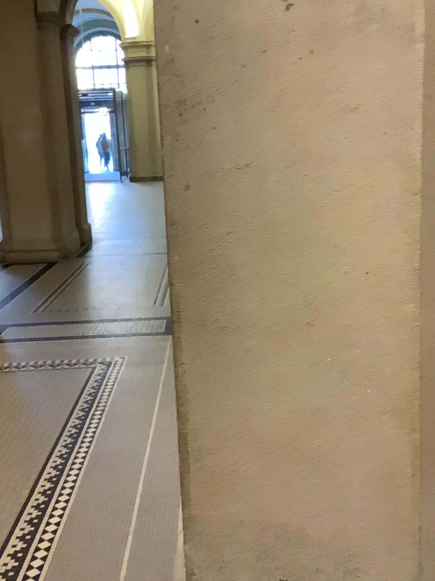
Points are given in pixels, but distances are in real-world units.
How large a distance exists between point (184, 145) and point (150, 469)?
2378 millimetres

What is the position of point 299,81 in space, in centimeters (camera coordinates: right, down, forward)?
(17, -42, 143)

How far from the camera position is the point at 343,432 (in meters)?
1.60

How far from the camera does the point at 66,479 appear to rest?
3451 millimetres

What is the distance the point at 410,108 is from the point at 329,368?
57 cm

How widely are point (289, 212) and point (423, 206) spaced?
1.13 ft

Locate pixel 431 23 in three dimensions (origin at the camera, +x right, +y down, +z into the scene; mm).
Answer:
(458, -572, 1515)

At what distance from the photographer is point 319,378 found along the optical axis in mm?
1574

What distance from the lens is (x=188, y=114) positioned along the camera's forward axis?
1454mm

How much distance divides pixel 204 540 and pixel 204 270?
63 cm

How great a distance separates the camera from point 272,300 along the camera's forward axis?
1535mm

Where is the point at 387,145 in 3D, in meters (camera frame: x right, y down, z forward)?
(0.35, -0.30, 1.46)

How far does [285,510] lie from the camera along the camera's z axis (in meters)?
1.64

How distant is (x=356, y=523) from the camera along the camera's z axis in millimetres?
1650

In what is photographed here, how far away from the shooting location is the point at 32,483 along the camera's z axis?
11.3 ft

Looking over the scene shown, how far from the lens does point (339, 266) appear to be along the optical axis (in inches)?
59.8
